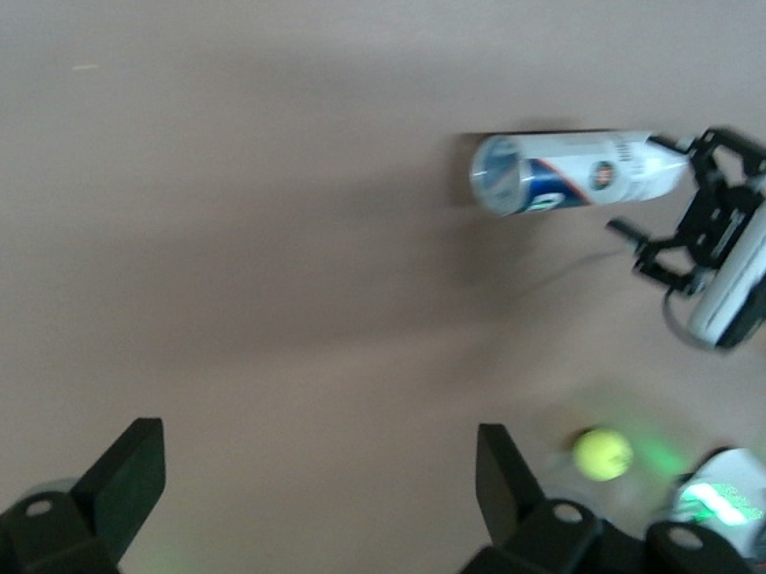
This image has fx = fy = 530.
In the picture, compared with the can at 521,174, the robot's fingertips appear lower.
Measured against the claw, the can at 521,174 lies right.
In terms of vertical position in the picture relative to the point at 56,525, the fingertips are further up.
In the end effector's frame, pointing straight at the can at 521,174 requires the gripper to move up.
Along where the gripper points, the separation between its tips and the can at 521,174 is 0.297 m.
